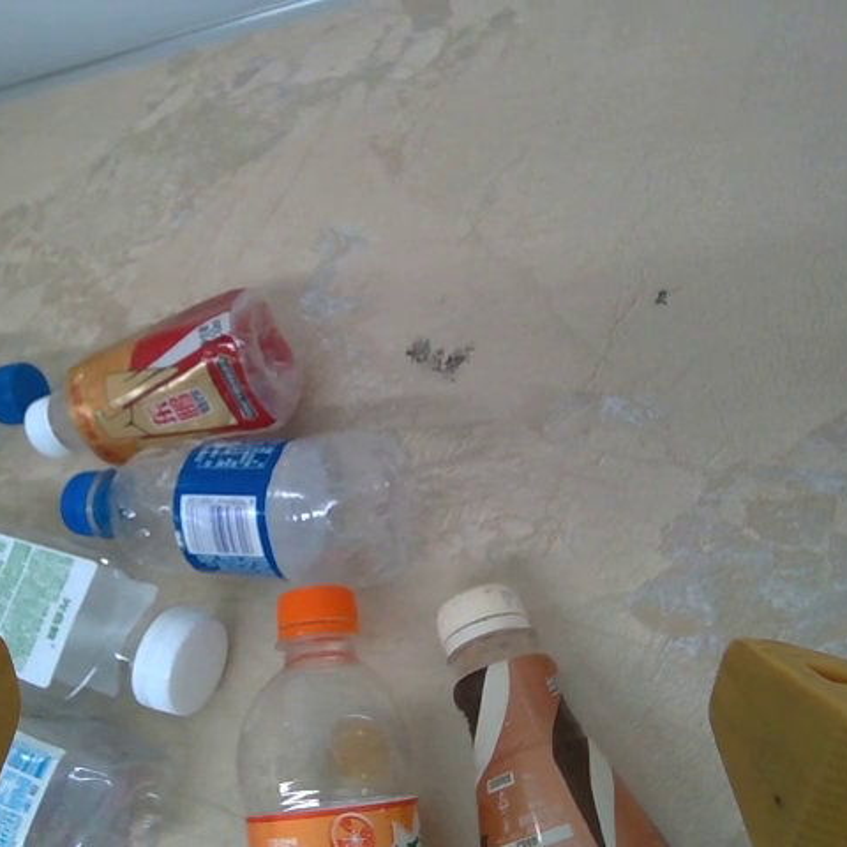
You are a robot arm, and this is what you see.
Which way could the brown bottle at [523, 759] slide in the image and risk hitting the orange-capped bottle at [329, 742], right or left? Left.
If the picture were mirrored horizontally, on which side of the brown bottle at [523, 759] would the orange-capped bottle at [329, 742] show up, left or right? Right.
